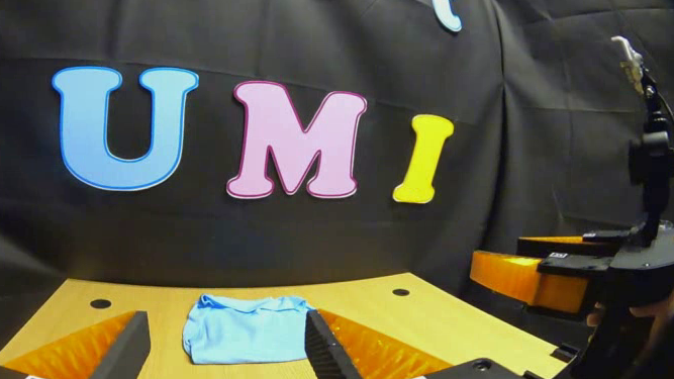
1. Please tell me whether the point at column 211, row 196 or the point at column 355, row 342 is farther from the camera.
The point at column 211, row 196
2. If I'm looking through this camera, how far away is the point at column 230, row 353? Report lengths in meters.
0.571 m
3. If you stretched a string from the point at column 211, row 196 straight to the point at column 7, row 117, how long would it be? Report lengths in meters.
0.554 m
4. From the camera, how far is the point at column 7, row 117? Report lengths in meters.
0.419 m
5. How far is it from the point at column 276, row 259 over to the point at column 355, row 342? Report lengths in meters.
0.761 m
